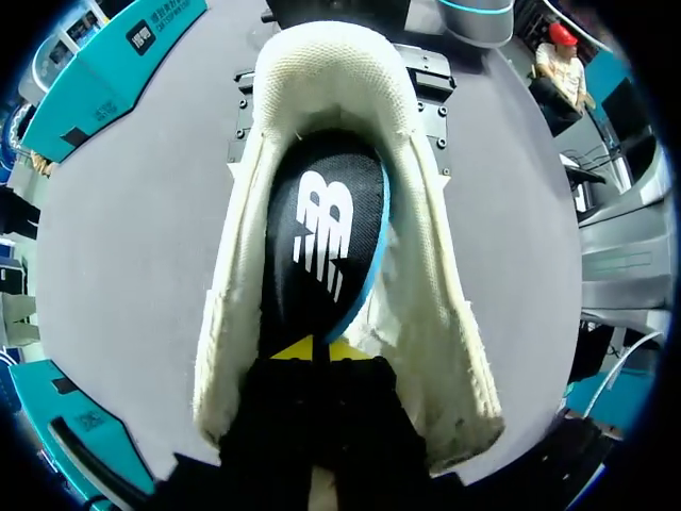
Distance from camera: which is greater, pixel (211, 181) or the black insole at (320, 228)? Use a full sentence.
Looking at pixel (211, 181) and the black insole at (320, 228), the one further back is pixel (211, 181).
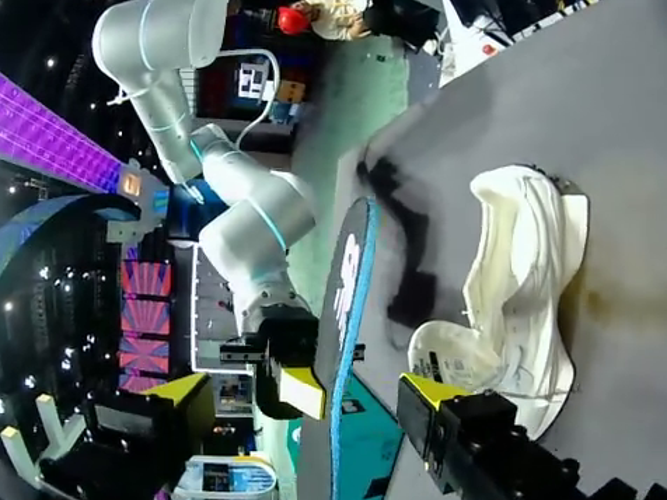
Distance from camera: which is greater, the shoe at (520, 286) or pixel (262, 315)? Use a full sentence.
Looking at the shoe at (520, 286) and pixel (262, 315), the one further back is pixel (262, 315).
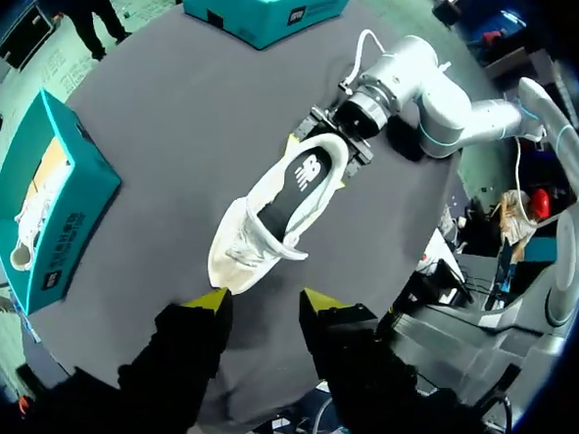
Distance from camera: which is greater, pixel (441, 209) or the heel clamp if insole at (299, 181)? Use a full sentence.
Looking at pixel (441, 209) and the heel clamp if insole at (299, 181), the one further back is pixel (441, 209).
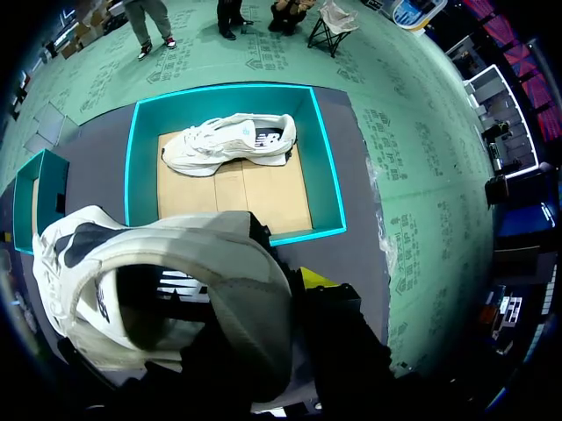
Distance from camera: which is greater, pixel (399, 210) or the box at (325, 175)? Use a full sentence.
Looking at pixel (399, 210) and the box at (325, 175), the one further back is pixel (399, 210).
